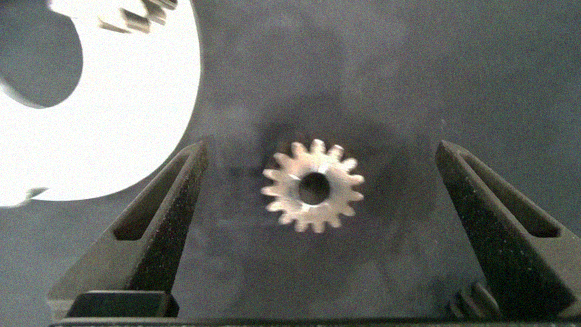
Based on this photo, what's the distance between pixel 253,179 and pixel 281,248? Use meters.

0.042 m

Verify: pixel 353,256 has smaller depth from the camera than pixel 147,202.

No

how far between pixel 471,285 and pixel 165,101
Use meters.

0.191 m

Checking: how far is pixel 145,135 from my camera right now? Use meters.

0.133 m

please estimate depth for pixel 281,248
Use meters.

0.160 m

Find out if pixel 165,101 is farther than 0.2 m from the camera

No

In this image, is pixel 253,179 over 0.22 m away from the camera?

No

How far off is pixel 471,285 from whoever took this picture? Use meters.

0.169 m

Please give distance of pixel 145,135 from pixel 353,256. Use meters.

0.122 m

